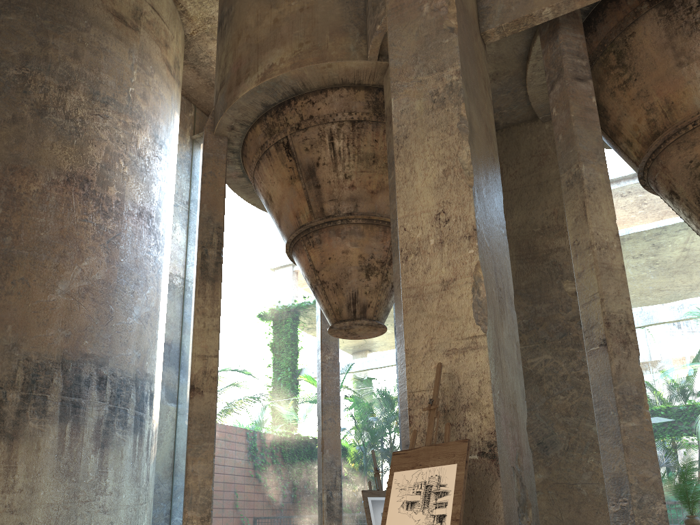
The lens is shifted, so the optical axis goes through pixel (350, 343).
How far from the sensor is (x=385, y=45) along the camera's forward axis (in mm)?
7033

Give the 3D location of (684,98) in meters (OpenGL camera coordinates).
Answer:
(3.37, 2.47, -6.05)

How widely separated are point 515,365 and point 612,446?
3.58 ft

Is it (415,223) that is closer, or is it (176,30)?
(415,223)

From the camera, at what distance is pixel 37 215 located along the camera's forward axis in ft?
29.5

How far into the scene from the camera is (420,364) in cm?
439

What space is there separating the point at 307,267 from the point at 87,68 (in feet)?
18.3

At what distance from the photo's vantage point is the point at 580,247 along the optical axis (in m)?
5.60

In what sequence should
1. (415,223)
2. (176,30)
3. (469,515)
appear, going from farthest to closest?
(176,30), (415,223), (469,515)

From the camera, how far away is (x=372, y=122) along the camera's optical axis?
760cm

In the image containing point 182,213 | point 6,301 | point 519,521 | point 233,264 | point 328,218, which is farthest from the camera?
point 233,264

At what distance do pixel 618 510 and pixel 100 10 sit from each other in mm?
11246

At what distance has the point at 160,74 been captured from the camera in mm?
11610

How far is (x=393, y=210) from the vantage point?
22.1 feet

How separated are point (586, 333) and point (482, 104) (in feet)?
7.50

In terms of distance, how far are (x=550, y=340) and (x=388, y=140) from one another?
10.3 feet

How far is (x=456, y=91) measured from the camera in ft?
15.9

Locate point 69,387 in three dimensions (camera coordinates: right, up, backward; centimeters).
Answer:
(-406, -64, -869)

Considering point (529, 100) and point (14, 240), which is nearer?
point (529, 100)

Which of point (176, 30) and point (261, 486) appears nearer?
point (176, 30)

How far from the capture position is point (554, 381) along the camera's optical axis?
7.41 metres

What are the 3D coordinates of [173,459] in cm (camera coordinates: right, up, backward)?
(-378, -246, -1284)

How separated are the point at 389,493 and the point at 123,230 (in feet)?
25.8
